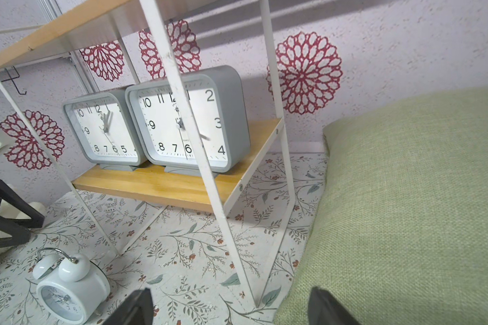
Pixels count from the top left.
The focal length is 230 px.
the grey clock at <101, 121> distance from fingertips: 34 cm.
